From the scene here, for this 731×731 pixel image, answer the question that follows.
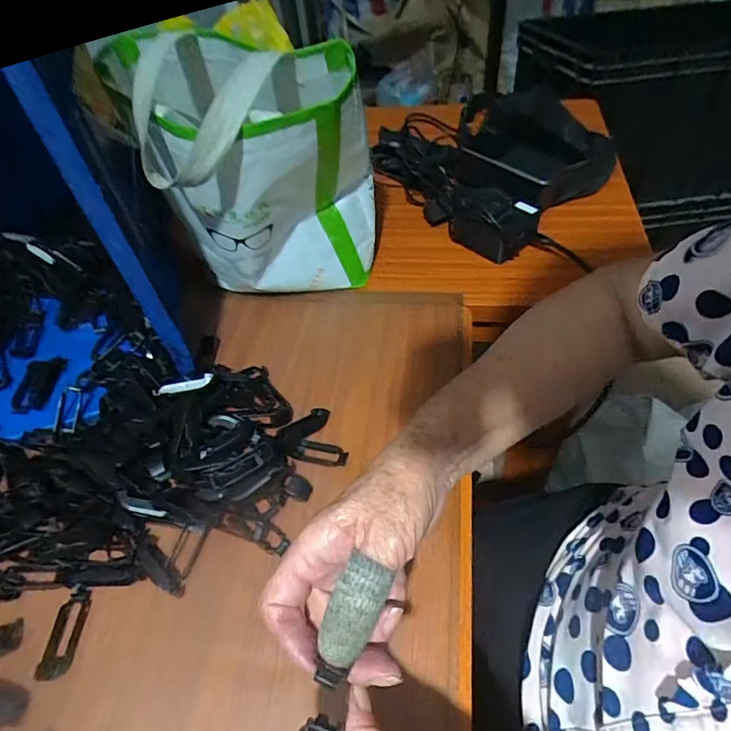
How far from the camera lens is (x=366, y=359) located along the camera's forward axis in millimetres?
504

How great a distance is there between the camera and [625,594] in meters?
0.32

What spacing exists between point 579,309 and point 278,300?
1.114 ft

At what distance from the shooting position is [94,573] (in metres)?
0.37

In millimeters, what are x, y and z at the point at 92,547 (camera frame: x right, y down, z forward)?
(-219, 146, 393)

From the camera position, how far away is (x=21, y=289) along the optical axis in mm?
559

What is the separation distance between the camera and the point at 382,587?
0.24m

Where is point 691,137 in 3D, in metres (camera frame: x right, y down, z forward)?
(0.690, -0.483, 1.039)

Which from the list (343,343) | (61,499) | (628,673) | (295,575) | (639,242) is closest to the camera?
(295,575)

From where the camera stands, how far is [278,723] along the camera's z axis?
1.017 ft

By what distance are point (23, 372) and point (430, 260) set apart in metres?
0.45

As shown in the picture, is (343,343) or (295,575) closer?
(295,575)

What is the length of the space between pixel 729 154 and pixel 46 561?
4.613ft

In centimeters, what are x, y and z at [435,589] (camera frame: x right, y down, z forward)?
(5.1, 16.2, 35.4)

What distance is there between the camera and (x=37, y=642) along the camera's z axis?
35.7 cm

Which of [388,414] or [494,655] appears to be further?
[494,655]

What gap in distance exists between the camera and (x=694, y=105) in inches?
40.34

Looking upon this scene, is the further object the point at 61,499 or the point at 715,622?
the point at 61,499

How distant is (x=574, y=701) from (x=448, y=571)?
0.12 meters

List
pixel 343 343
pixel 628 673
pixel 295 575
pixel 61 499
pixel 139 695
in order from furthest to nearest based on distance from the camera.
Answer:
pixel 343 343 > pixel 61 499 > pixel 139 695 > pixel 628 673 > pixel 295 575

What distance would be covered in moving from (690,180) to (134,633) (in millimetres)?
1325

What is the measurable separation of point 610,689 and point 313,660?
0.656 feet

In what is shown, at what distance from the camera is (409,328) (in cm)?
51.9
